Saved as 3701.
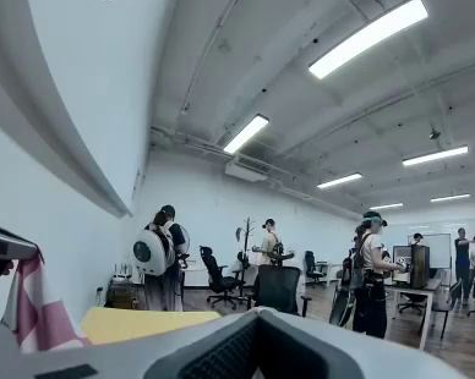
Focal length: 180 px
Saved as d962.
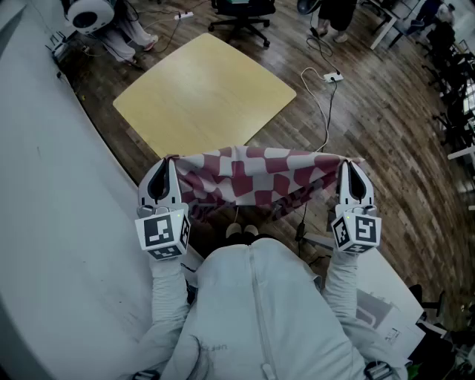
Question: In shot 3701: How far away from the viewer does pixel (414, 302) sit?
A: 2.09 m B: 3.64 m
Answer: A

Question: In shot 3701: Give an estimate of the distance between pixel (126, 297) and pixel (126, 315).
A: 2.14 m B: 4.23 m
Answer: A

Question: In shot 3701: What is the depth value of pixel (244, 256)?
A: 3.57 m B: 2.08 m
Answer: A

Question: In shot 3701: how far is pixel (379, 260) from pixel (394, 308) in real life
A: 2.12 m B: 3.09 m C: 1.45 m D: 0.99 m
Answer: A

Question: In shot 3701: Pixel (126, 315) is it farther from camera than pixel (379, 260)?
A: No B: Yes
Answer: A

